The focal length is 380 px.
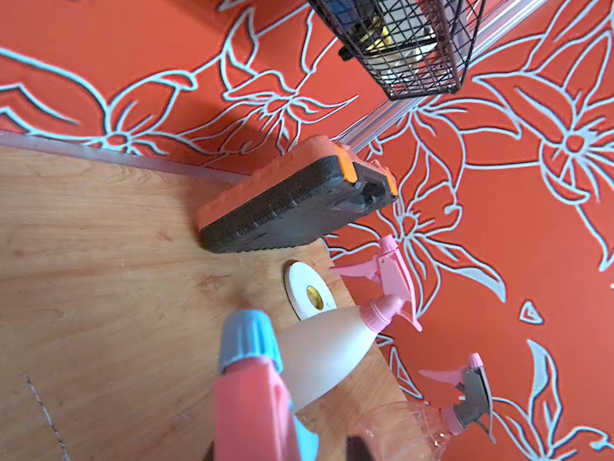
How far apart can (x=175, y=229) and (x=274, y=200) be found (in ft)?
0.411

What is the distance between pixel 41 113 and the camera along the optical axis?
34.9cm

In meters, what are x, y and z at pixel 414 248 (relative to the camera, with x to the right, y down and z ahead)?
(0.216, 0.034, 0.762)

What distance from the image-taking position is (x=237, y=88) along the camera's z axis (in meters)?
0.483

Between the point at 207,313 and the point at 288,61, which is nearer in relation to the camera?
the point at 207,313

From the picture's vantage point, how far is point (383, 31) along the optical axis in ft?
0.937

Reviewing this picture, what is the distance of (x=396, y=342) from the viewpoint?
781mm

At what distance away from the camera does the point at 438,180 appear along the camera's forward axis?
29.17 inches

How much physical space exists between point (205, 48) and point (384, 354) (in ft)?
2.092

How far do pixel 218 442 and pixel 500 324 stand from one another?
72.8cm

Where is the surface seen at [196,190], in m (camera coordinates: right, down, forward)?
(-0.149, -0.050, 0.505)

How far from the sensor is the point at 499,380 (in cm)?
69.5

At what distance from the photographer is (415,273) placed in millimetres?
763

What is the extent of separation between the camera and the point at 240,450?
0.079 metres

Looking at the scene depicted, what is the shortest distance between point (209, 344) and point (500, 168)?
1.930 ft

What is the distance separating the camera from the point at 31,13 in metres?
0.277

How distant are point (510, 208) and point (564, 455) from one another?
41.0cm

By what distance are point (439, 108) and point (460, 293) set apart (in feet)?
1.095

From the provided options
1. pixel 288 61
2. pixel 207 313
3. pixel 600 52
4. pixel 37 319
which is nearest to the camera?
pixel 37 319

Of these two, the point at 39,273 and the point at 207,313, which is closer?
the point at 39,273

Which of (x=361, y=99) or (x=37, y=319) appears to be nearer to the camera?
(x=37, y=319)

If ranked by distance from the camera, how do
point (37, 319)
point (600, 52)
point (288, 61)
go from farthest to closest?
point (600, 52)
point (288, 61)
point (37, 319)

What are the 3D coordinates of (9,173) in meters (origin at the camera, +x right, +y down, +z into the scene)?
(-0.245, -0.043, 0.302)
